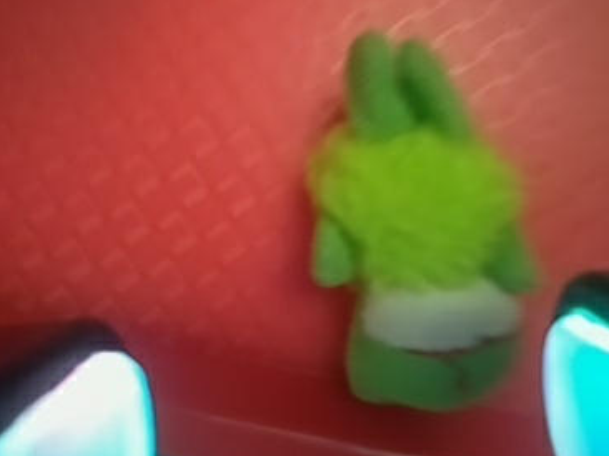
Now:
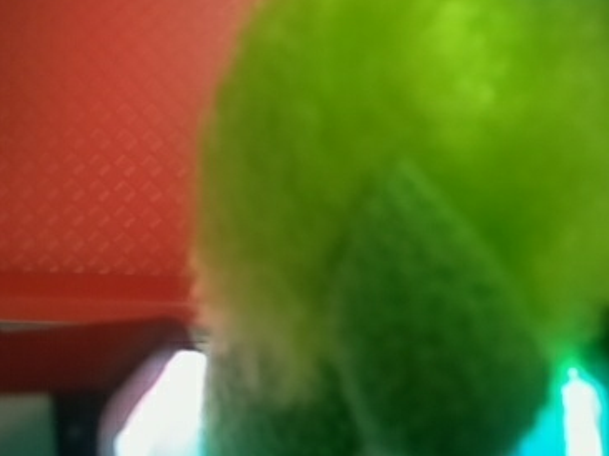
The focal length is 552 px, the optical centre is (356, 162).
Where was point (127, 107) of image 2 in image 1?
[318, 53]
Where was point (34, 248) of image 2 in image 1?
[98, 284]
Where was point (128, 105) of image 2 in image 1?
[321, 51]
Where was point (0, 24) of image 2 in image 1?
out of view
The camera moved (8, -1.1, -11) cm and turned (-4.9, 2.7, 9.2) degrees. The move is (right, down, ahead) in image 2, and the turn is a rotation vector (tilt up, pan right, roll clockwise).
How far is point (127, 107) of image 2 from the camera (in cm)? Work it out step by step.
Match in image 1: (318, 53)
Lens distortion: small
Without the rotation = (318, 53) rotated by (4.9, -2.7, -9.2) degrees = (270, 12)
Disparity in x = 270 - 127 = 143 px
Pixels from centre = 270 - 356 = -86 px
Depth = (focal length * move right - pixels from centre * move ahead) / disparity = (552 * 8 - (-86) * (-11)) / 143 = (4416 - 946) / 143 = 3470 / 143 = 24.3 cm
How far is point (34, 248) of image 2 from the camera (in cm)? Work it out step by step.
Match in image 1: (98, 284)
Lens distortion: too large to triangulate
Estimated depth ≈ 23.4 cm
